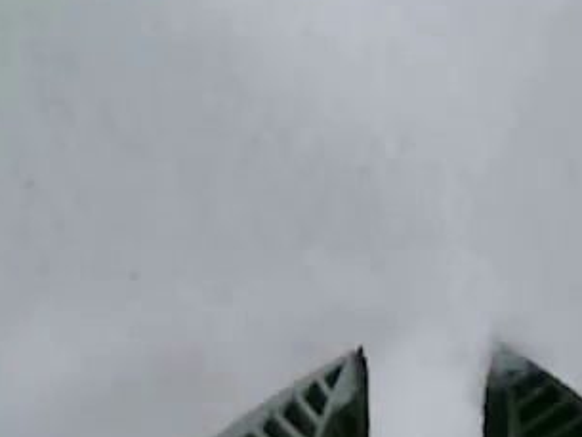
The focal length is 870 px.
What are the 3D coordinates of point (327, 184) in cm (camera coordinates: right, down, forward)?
(0.6, -0.6, 14.6)

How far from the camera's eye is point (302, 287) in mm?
148

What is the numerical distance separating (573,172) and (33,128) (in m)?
0.090

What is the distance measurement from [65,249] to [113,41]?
1.39 inches

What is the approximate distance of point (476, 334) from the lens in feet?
0.478

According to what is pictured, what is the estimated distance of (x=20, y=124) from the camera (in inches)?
5.87

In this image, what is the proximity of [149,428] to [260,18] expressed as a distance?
71mm

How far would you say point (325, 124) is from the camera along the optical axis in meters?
0.145

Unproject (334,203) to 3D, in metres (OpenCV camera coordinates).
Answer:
(0.007, -0.003, 0.146)

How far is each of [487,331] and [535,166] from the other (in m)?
0.029

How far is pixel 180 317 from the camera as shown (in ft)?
0.491

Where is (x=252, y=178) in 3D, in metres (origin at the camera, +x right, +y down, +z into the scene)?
(-0.006, -0.007, 0.147)

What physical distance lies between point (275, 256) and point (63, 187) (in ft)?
0.121

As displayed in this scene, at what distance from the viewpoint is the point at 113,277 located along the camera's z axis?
0.493 ft

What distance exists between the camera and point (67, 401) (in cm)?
15.1

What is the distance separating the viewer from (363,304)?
0.147 meters

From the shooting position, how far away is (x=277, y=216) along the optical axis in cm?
14.7

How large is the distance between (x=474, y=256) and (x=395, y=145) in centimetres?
2.3
